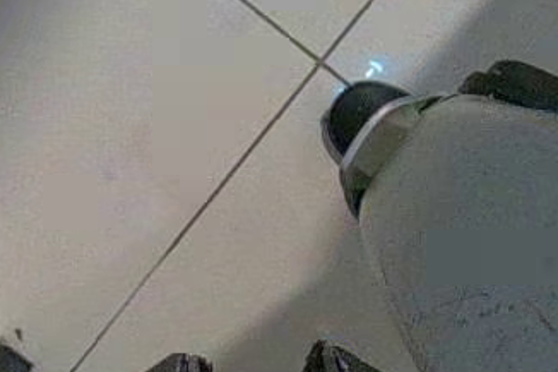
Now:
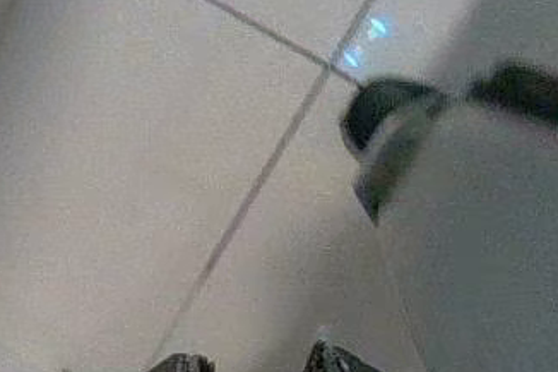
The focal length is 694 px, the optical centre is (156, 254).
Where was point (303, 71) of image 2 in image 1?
[295, 62]
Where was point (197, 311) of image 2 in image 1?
[156, 286]
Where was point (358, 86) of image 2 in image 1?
[345, 85]
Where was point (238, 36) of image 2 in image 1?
[237, 19]
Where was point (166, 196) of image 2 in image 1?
[143, 167]
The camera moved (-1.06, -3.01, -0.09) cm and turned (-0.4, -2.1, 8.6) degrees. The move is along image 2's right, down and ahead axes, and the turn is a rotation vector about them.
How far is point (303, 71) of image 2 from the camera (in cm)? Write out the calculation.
Match in image 1: (295, 62)
Lens distortion: small
Without the rotation = (295, 62) rotated by (0.4, 2.1, -8.6) degrees = (291, 35)
Parallax in y = 35 - 71 = -36 px
Pixels from centre = 35 - 254 = -219 px
Depth = (focal length * move down - pixels from centre * move ahead) / parallax = (694 * (-3.01) - (-219) * (-0.09)) / (-36) = (-2088.94 - 19.71) / (-36) = -2108.65 / (-36) = 58.6 cm
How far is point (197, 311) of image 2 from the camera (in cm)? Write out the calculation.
Match in image 1: (156, 286)
Lens distortion: small
Without the rotation = (156, 286) rotated by (0.4, 2.1, -8.6) degrees = (186, 279)
Parallax in y = 279 - 311 = -32 px
Pixels from centre = 279 - 254 = 25 px
Depth = (focal length * move down - pixels from centre * move ahead) / parallax = (694 * (-3.01) - 25 * (-0.09)) / (-32) = (-2088.94 - (-2.25)) / (-32) = -2086.69 / (-32) = 65.2 cm
